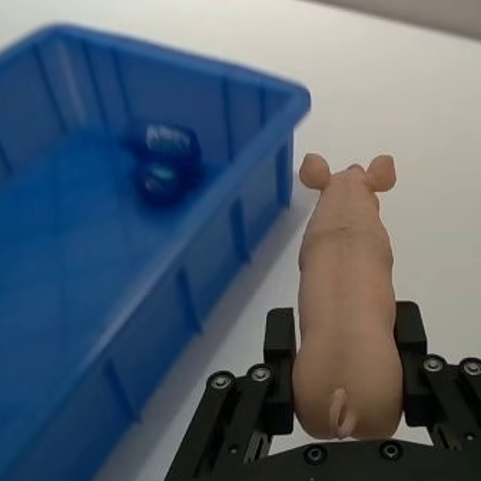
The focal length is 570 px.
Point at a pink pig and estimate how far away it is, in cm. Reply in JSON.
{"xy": [347, 381], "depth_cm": 14.0}
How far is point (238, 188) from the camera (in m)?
0.249
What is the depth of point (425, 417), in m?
0.142
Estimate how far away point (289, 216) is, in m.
0.328
